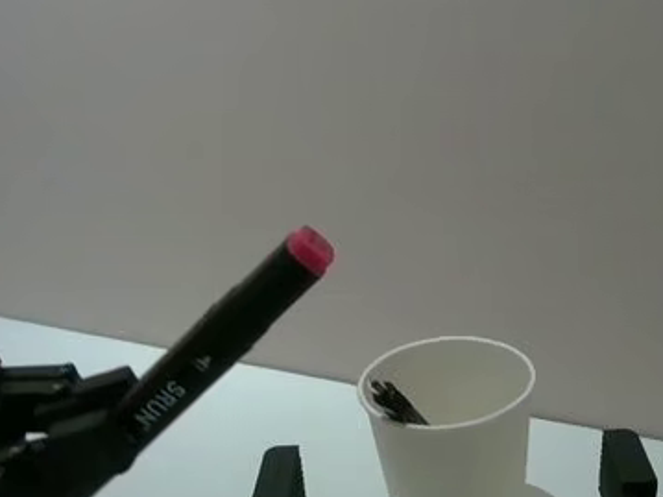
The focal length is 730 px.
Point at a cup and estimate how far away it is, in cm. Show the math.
Pixel: (453, 470)
Opposite edges: (381, 464), (525, 464)
Apparent size = 525 - 381 = 144 px
Actual size: about 7.1 cm
Depth = focal length * actual size / apparent size = 730 * 7.1 / 144 = 36.0 cm
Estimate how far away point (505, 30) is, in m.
0.42
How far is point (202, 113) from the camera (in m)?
0.55
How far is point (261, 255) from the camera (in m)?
0.58
